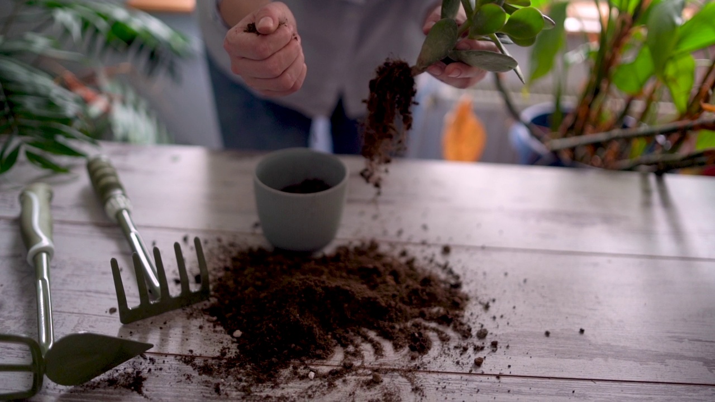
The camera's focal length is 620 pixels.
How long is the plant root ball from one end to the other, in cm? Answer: Approximately 14.1 centimetres
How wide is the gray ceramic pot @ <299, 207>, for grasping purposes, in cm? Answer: Approximately 10.0 centimetres
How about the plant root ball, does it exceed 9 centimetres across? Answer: No
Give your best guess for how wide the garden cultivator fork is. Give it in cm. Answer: Approximately 9.6 centimetres
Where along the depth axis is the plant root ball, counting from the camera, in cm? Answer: Approximately 69.2 centimetres
